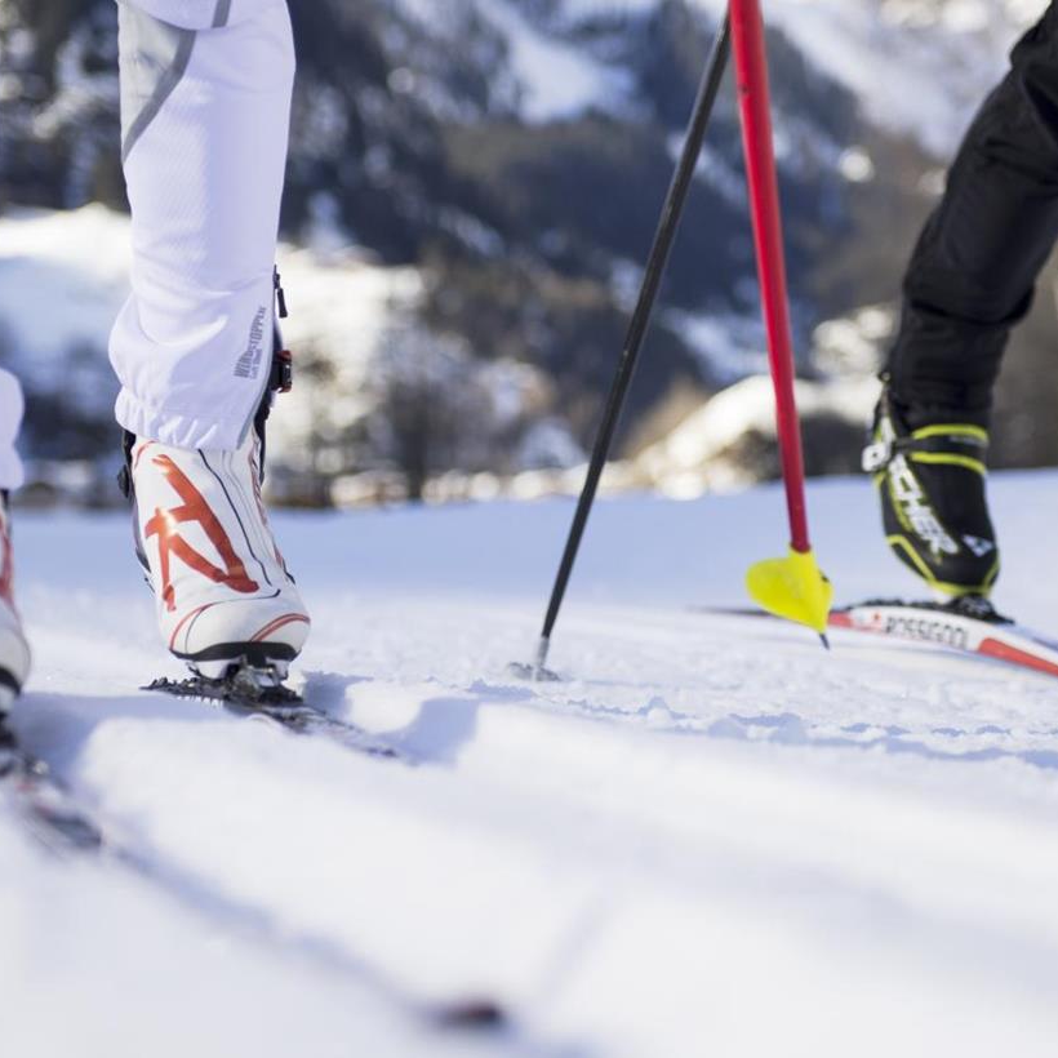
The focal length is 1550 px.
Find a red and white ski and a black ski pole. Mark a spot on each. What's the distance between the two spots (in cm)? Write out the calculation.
Red and white ski: at (996, 644), depth ≈ 172.9 cm
Black ski pole: at (635, 336), depth ≈ 165.3 cm
Offset in the image plane ≈ 52.9 cm
Depth offset = 172.9 − 165.3 = 7.6 cm
Distance = √(offset in the image plane² + depth offset²) = √(52.9² + 7.6²) = 53.4 cm
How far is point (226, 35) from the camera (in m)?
1.29
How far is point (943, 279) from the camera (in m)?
1.88
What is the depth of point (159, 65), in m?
1.28
